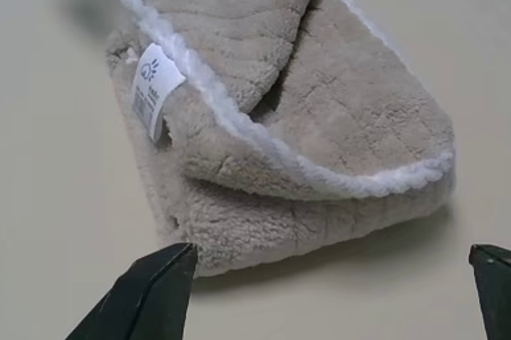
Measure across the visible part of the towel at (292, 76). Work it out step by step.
Actual span ≈ 13.0 cm
Endpoints: (127, 127), (392, 46)
Apparent span = √((392 - 127)² + (127 - 46)²) = 277 px
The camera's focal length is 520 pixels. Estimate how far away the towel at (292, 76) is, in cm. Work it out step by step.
Distance from the camera = focal length × actual span / apparent span = 520 × 13.0 / 277 = 24.4 cm
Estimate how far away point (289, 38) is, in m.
0.238
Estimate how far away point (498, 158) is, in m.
0.274
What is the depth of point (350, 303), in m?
0.208
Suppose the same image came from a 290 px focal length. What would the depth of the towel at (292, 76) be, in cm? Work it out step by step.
Distance from the camera = focal length × actual span / apparent span = 290 × 13.0 / 277 = 13.6 cm
